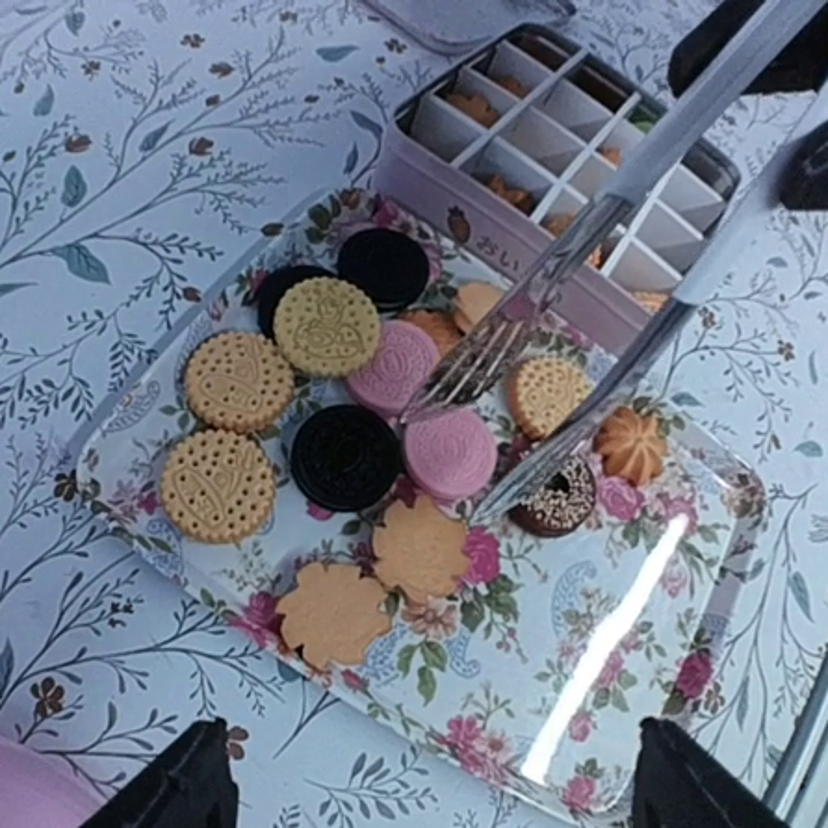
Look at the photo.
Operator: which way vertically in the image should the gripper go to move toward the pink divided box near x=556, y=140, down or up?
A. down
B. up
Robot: B
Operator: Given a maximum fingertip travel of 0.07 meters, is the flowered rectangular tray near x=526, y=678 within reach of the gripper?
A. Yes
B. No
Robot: B
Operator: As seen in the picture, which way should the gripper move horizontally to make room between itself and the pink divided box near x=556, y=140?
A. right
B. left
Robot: B
